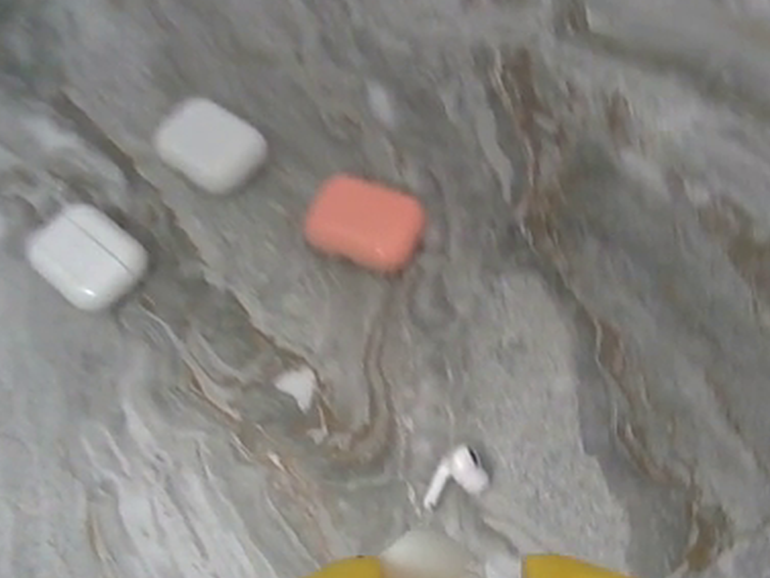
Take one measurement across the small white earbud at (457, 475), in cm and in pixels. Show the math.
True span ≈ 2.7 cm
Opposite edges: (428, 491), (481, 464)
Span in the image = √((481 - 428)² + (491 - 464)²) = 59 px
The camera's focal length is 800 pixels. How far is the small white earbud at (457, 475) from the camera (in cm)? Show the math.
Depth = focal length × true span / span in the image = 800 × 2.7 / 59 = 36.6 cm
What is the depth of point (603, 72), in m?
0.476
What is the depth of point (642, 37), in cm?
48.8
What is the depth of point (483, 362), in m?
0.391
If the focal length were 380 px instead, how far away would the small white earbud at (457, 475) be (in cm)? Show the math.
Depth = focal length × true span / span in the image = 380 × 2.7 / 59 = 17.4 cm
